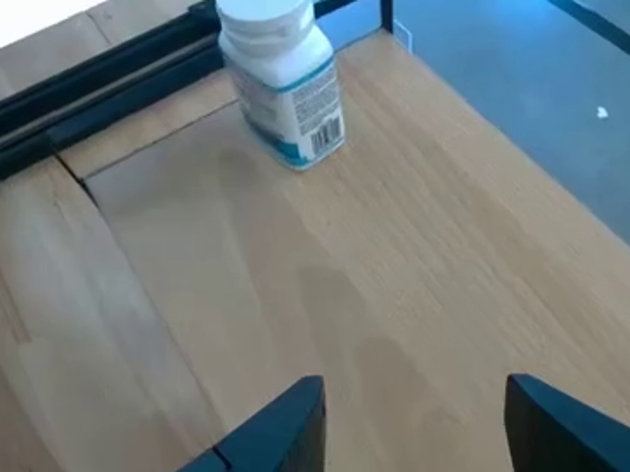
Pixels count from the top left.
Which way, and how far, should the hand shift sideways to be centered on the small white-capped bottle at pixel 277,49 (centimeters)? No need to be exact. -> Left by 5 cm
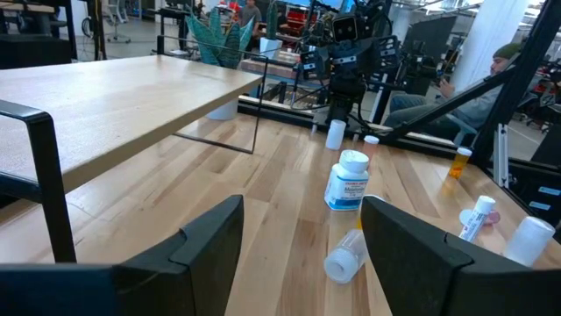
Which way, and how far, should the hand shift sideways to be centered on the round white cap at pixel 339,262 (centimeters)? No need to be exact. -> Right by 5 cm
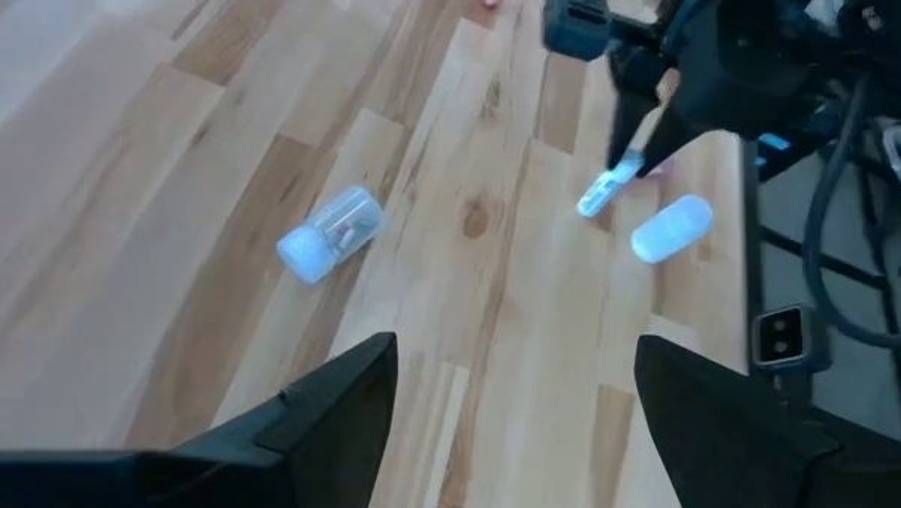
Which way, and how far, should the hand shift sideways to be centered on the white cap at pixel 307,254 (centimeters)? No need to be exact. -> Left by 11 cm
